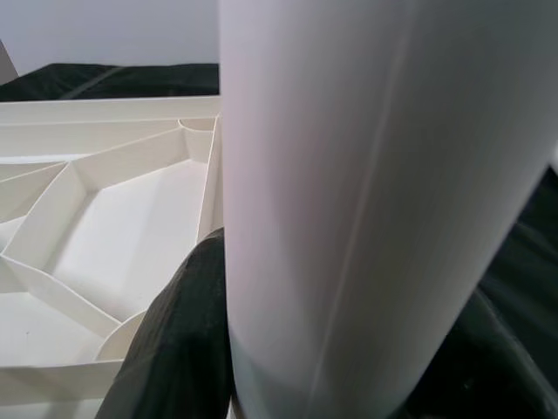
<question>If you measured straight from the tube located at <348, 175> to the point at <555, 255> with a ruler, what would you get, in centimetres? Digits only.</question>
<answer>26.2</answer>
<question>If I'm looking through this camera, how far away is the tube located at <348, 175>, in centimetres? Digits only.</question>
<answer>5.0</answer>
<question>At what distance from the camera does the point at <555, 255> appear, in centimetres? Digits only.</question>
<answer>23.7</answer>
